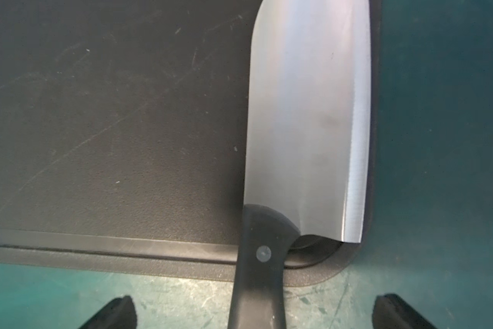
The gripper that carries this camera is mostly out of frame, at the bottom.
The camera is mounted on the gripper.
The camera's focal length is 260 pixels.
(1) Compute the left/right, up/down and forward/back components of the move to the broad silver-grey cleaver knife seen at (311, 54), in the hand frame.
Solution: right by 3.1 centimeters / up by 7.8 centimeters / forward by 10.0 centimeters
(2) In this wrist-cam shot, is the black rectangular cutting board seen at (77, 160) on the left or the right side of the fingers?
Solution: left
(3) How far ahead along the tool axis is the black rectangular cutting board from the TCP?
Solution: 8.7 centimeters
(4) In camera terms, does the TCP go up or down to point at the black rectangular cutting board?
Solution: up
